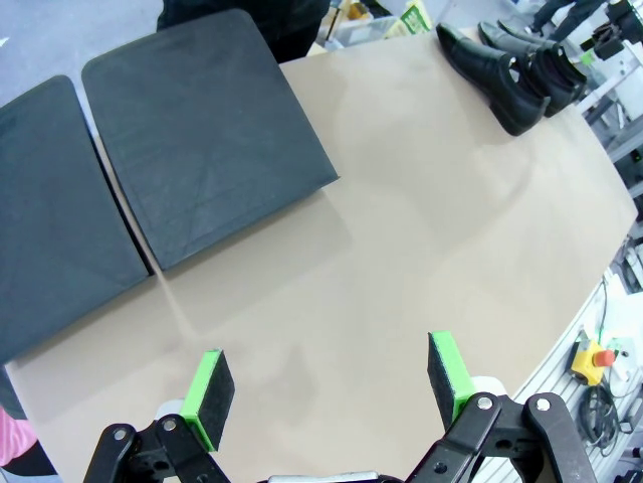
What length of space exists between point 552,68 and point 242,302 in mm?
746

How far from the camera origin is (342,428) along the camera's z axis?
38.0 centimetres

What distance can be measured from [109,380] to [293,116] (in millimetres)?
359

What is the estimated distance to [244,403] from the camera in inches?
14.33

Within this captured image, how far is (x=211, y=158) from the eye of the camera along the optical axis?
35.3 centimetres

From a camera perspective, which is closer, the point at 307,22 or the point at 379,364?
the point at 379,364

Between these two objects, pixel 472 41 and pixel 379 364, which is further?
pixel 472 41

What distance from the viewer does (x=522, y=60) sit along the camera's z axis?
0.609 metres

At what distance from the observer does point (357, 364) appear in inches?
16.01

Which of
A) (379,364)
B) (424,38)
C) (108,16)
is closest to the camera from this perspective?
(379,364)

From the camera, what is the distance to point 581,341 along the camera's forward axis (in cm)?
64.4

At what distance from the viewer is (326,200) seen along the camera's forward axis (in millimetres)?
459

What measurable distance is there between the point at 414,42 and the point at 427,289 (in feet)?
1.540

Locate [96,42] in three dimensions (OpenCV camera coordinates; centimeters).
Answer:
(-120.7, -108.8, 145.7)

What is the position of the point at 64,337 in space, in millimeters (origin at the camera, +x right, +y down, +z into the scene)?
(-292, 102, 330)

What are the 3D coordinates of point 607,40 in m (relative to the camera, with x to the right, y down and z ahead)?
(0.525, -0.382, 0.444)

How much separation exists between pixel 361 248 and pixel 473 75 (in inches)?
16.16

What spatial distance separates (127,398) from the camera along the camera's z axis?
0.332m

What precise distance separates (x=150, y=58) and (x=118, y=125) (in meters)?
0.086

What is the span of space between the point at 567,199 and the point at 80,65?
2.066 m

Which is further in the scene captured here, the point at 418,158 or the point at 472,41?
the point at 472,41

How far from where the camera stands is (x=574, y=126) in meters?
0.682

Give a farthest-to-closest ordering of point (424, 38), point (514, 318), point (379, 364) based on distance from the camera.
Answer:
point (424, 38) → point (514, 318) → point (379, 364)
